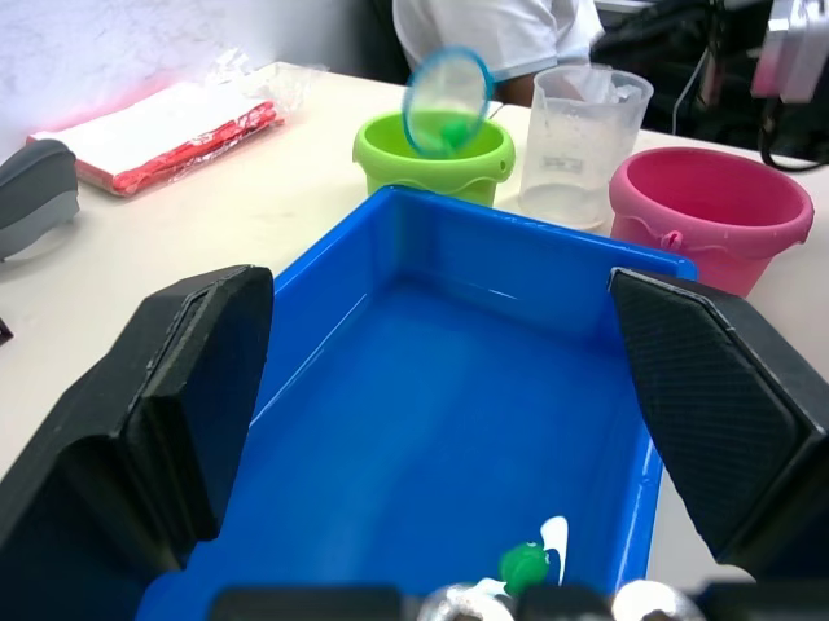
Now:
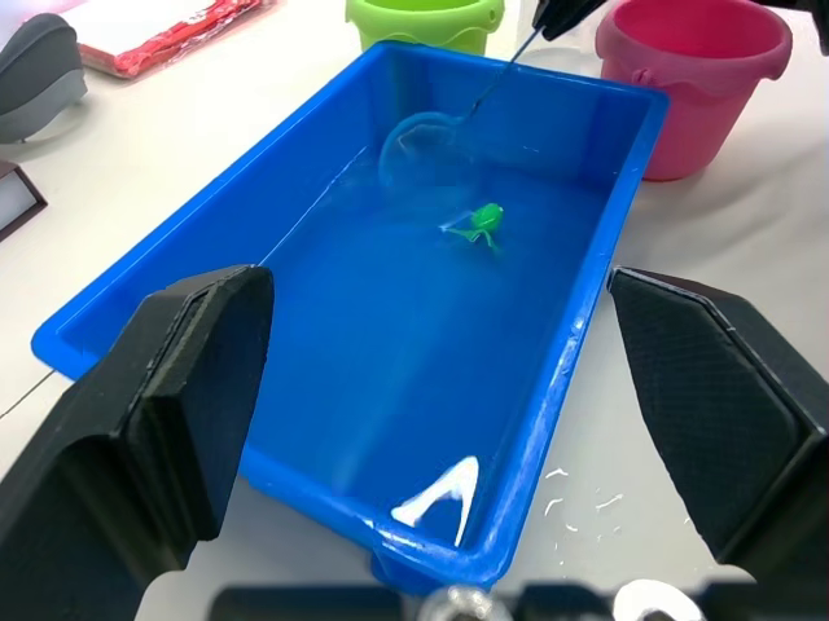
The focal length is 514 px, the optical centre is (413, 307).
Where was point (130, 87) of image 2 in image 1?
[125, 205]
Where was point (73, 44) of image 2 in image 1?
[70, 167]
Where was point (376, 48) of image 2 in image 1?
[382, 193]
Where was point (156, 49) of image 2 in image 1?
[156, 169]
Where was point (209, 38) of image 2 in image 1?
[212, 158]
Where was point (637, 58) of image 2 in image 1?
[658, 220]
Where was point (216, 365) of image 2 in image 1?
on the gripper
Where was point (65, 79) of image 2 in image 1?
[57, 200]
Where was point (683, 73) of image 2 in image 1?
[708, 238]
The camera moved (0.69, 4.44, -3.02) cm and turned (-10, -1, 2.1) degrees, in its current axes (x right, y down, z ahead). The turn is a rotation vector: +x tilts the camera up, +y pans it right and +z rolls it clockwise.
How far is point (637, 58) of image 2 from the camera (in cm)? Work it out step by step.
Same point in image 1: (658, 220)
Lens distortion: small
Without the rotation = (658, 220) rotated by (10, 1, -2.1) degrees = (676, 113)
Parallax in y = 113 - 58 = 55 px
Pixels from centre = 113 - 307 = -194 px
Depth = (focal length * move down - pixels from centre * move ahead) / parallax = (514 * 4.44 - (-194) * (-3.02)) / 55 = (2282.16 - 585.88) / 55 = 1696.28 / 55 = 30.8 cm
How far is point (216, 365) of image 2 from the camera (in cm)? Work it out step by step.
Same point in image 1: it moves with the camera, so can't triangulate
Depth by eye ~ 6.7 cm
